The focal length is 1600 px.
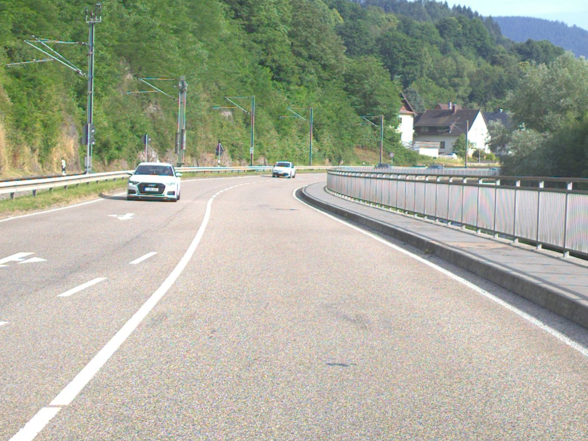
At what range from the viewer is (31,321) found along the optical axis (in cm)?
1409

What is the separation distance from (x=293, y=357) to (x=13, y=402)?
2760 mm

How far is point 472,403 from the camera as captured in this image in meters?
9.77

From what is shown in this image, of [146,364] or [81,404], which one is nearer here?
[81,404]

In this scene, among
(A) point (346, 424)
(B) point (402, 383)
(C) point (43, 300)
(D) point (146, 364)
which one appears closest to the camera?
(A) point (346, 424)

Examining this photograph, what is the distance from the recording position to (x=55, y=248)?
24307 millimetres

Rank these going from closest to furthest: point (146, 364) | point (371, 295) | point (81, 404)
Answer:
1. point (81, 404)
2. point (146, 364)
3. point (371, 295)

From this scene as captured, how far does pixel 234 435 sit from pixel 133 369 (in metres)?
2.65

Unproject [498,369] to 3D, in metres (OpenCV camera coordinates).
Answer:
(1.46, 1.06, 11.39)

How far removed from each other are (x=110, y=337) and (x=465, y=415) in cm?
447

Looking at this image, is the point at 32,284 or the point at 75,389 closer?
the point at 75,389

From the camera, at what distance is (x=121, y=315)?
580 inches

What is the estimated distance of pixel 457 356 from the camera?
1203 centimetres

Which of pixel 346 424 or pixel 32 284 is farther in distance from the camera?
pixel 32 284

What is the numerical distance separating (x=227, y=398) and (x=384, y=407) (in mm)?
989

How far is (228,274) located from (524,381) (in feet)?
30.7

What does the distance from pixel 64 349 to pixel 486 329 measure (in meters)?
3.82

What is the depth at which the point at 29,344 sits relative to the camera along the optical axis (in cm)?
1250

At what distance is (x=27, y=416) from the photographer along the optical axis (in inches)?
357

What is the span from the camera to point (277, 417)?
9.25 meters

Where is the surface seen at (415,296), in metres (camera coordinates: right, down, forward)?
(1.31, 0.81, 17.20)

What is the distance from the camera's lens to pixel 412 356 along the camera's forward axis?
12052mm

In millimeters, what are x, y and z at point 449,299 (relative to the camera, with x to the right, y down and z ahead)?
(1641, 826, 16926)
